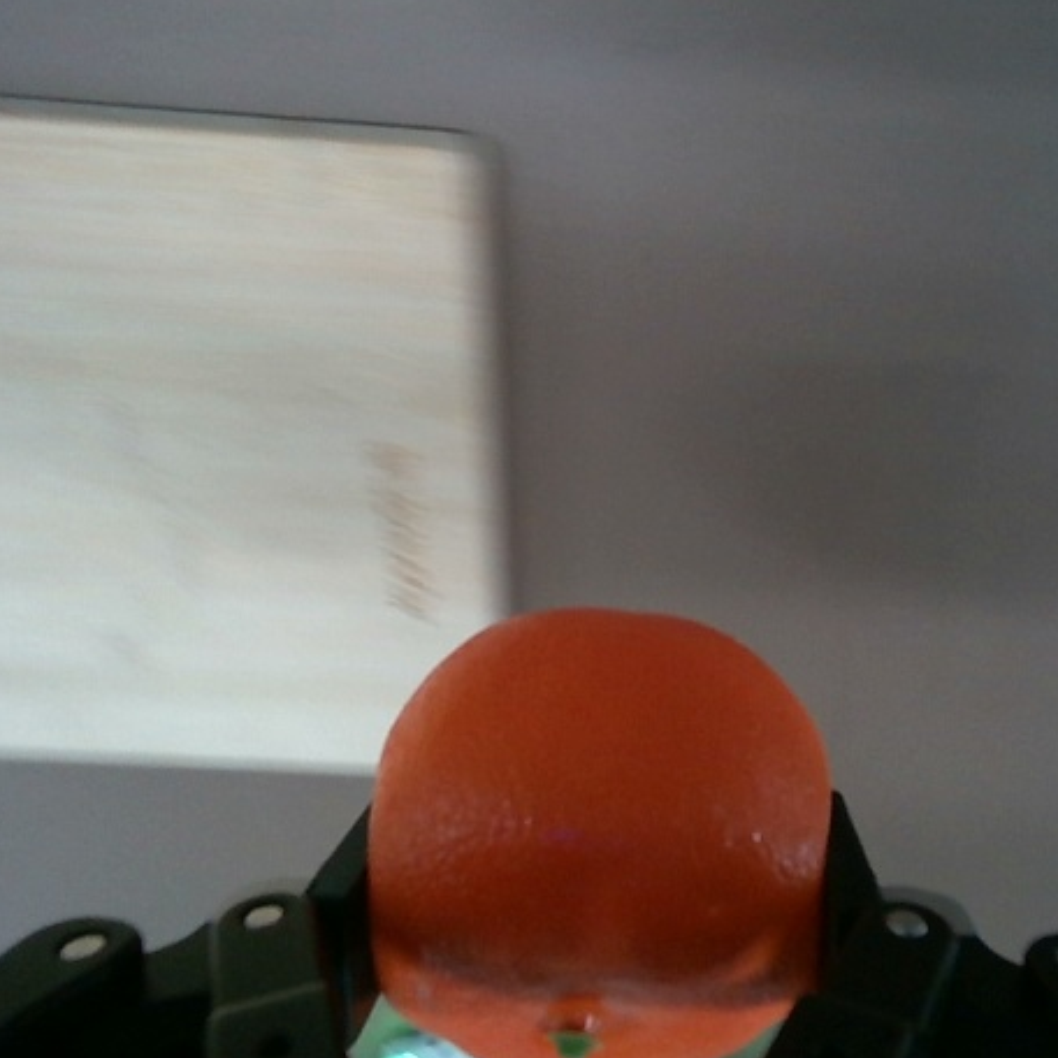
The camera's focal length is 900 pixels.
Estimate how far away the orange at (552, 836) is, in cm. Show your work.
True size ≈ 6.6 cm
Edge pixels: (370, 836), (827, 836)
Apparent size = 827 - 370 = 457 px
Depth = focal length × true size / apparent size = 900 × 6.6 / 457 = 13.0 cm
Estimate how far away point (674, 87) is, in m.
0.212
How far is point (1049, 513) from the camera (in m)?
0.292
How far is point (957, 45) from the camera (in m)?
0.207
